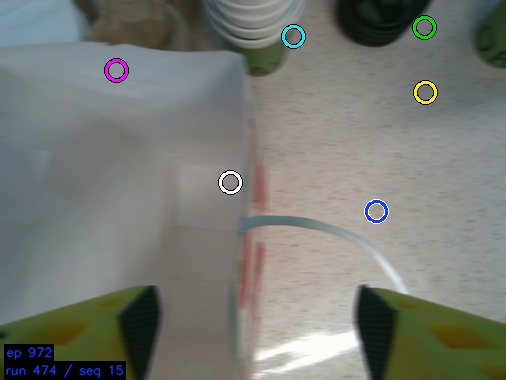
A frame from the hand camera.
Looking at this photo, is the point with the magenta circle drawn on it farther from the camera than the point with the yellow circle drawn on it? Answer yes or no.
No.
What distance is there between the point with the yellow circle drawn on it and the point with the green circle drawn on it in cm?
8.3
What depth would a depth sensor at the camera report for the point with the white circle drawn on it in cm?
37.5
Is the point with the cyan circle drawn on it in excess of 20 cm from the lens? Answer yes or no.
Yes.
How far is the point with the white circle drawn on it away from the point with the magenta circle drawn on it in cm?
24.8
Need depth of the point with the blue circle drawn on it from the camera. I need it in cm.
36.0
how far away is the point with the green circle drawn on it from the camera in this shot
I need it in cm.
37.6
